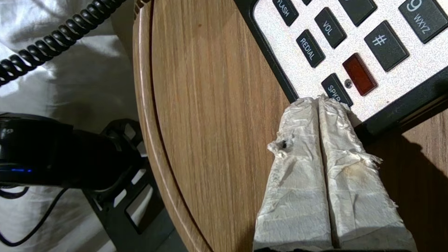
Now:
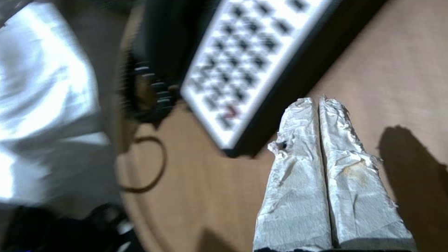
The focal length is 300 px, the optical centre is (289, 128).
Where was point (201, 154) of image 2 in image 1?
[264, 121]
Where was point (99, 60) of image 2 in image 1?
out of view
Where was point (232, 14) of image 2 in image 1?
out of view
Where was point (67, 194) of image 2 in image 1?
[81, 102]
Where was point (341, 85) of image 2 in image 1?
out of view
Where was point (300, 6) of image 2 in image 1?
out of view
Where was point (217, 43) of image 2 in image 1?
out of view
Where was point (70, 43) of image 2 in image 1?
out of view
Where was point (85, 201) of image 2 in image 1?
[101, 112]
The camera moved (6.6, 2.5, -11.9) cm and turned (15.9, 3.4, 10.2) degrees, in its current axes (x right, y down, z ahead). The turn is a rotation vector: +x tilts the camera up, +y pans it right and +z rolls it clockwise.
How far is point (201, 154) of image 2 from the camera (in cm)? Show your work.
Match in image 1: (264, 121)
Lens distortion: small
Corrected for the turn = (264, 121) rotated by (-15.9, -3.4, -10.2) degrees = (252, 212)
Parallax in y = 212 − 154 = 58 px
Pixels from centre = 212 − 128 = 84 px
Depth = (focal length × move down − pixels from centre × move ahead) ÷ parallax = (300 × 2.5 − 84 × (-11.9)) ÷ 58 = (750 − (-999.6)) ÷ 58 = 1749.6 ÷ 58 = 30.2 cm
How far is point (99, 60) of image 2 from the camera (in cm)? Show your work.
Match in image 1: out of view, so can't triangulate
Estimated depth ≈ 52.1 cm
